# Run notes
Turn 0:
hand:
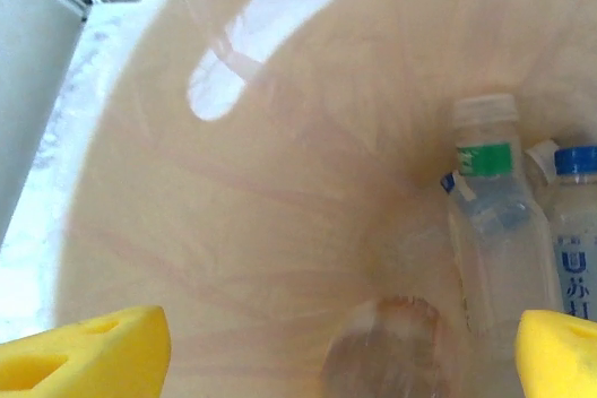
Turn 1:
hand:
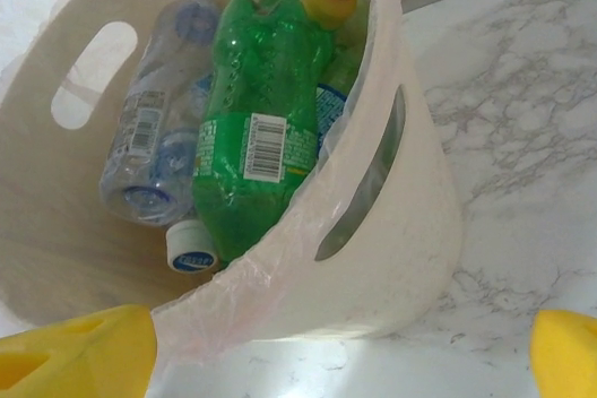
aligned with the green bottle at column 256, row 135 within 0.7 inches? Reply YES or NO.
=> NO
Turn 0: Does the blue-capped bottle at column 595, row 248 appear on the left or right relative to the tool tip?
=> right
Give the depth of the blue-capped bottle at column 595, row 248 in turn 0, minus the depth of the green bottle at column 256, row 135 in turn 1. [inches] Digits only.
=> 3.0
